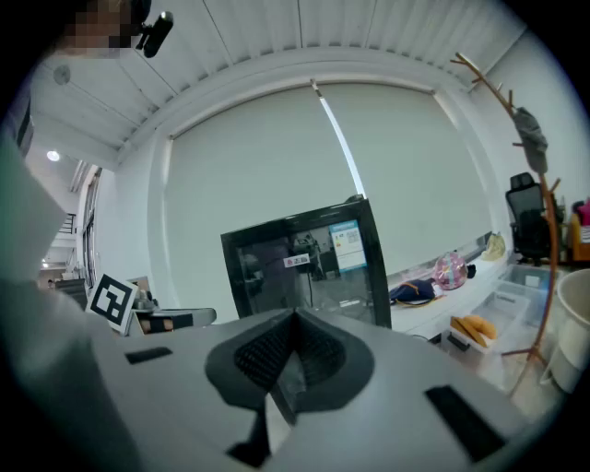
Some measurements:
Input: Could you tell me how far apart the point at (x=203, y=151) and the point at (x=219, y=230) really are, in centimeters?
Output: 84.3 centimeters or so.
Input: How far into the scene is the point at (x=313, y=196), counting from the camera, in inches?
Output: It's about 38.0 inches away.
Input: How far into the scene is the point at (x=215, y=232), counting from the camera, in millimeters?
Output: Close to 1018 millimeters.
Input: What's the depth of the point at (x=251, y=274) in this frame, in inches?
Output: Somewhere near 12.8 inches.
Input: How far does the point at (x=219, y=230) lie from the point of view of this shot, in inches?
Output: That's 40.0 inches.
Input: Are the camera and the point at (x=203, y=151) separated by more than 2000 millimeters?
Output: No
